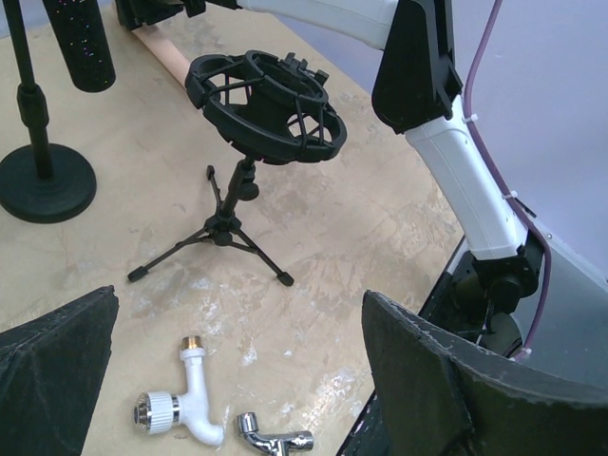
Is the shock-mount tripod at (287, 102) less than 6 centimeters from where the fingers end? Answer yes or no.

No

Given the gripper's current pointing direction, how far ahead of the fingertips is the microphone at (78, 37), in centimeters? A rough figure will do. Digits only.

25

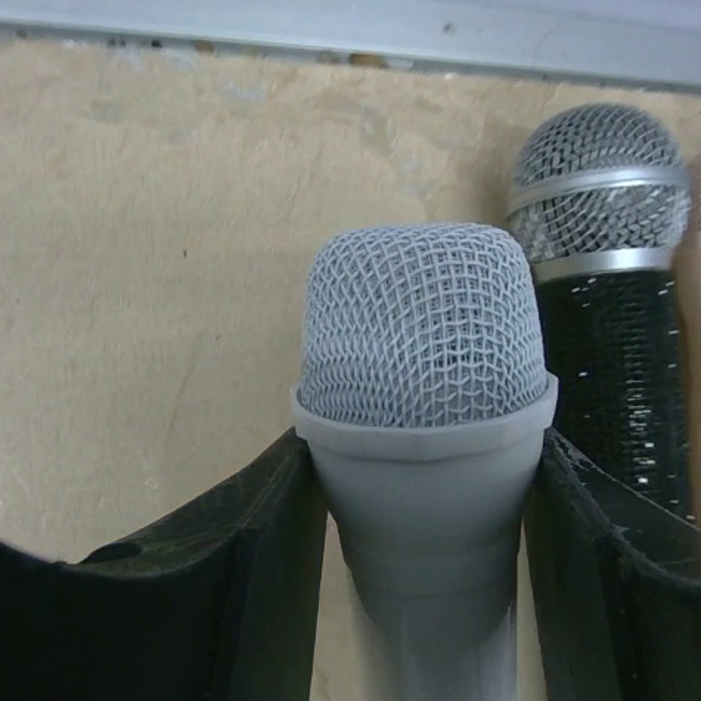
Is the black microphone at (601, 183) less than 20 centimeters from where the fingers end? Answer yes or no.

Yes

